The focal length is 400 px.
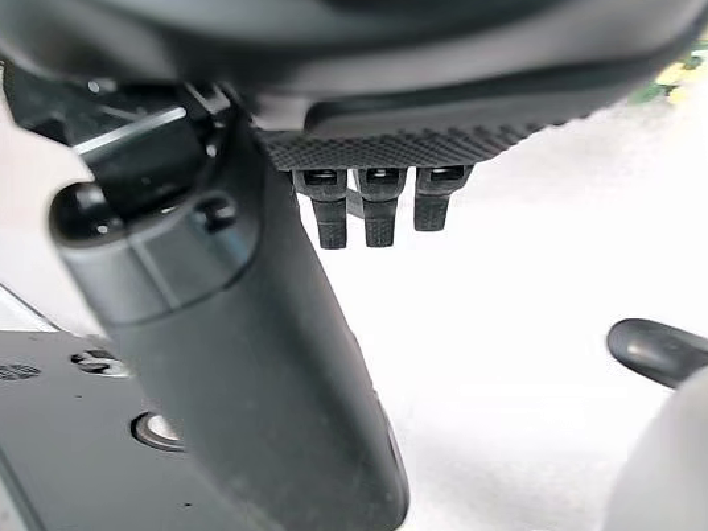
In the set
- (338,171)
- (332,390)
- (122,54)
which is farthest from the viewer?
(338,171)

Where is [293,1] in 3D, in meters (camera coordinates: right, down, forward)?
(-0.007, -0.029, 0.044)

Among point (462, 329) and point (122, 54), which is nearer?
point (122, 54)

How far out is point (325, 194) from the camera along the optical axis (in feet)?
0.452

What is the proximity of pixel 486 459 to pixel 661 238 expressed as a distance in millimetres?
365

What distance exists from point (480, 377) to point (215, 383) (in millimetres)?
584

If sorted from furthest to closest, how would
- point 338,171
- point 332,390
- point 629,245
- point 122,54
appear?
1. point 629,245
2. point 338,171
3. point 332,390
4. point 122,54

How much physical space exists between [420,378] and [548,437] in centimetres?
19.0

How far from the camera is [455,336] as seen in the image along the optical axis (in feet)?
2.025

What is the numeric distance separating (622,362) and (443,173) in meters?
0.495

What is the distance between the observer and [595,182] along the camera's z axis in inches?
21.60

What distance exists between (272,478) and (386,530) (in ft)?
0.125

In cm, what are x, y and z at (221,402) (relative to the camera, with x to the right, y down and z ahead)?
(-2.2, 2.3, 6.4)

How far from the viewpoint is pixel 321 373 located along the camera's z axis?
72mm

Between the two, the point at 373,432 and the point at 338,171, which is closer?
the point at 373,432

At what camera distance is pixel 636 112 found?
0.531 m

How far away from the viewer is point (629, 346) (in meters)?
0.485

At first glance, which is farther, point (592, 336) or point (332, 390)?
point (592, 336)

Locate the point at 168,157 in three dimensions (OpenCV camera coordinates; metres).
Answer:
(-0.026, -0.015, 0.054)

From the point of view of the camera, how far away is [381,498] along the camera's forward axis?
3.54 inches

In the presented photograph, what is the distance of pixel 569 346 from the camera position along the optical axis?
21.14 inches

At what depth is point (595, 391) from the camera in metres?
0.516

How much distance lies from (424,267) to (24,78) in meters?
0.632
